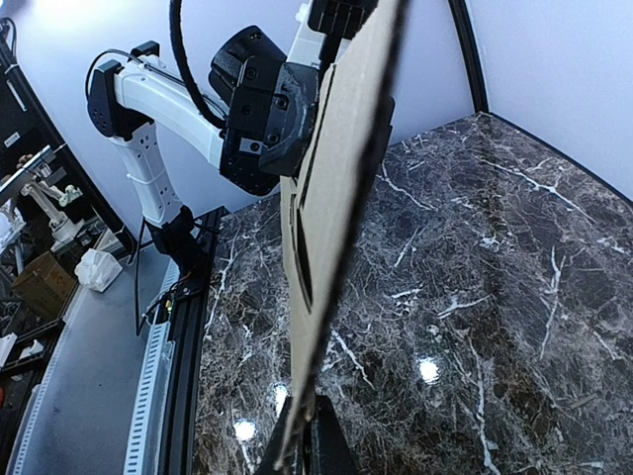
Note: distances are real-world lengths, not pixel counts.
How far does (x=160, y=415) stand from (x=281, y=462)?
1.520 feet

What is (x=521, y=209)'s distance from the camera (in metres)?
0.448

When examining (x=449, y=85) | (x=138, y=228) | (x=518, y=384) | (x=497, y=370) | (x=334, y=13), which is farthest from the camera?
(x=138, y=228)

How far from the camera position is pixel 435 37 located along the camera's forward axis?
26.44 inches

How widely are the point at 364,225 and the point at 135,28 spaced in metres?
0.635

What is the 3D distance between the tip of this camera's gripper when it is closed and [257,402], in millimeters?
339

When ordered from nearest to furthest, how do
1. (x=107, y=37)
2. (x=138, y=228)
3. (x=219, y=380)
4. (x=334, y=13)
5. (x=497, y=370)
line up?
(x=334, y=13) → (x=497, y=370) → (x=219, y=380) → (x=107, y=37) → (x=138, y=228)

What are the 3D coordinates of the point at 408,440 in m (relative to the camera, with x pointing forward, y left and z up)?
(0.286, -0.101, -0.201)

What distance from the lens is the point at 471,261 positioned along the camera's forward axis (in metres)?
0.422

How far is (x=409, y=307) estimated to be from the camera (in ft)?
1.352

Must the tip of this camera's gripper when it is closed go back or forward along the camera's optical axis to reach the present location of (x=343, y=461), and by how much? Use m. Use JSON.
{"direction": "back", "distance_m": 0.033}

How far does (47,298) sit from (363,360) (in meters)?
2.933

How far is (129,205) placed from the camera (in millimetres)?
813

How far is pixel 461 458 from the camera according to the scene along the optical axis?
25.0 cm

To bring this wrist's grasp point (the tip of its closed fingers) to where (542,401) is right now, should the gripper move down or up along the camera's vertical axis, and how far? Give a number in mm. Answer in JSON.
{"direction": "down", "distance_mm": 108}

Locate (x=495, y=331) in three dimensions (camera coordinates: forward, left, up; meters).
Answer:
(0.335, -0.213, -0.105)

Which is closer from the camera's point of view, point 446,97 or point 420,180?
point 420,180

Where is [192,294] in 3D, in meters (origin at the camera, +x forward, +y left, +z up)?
(0.605, 0.215, -0.105)

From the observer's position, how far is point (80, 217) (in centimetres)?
126.1

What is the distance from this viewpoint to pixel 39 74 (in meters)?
0.571

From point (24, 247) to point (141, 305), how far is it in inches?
130.28

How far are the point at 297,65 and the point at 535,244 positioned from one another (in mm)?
400

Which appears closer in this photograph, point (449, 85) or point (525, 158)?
point (525, 158)

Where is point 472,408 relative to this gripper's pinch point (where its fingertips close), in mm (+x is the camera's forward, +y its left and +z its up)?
(190, -165, -118)

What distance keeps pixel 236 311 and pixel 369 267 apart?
0.223 m

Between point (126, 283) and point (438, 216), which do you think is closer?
point (438, 216)

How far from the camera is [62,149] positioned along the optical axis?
0.679 m
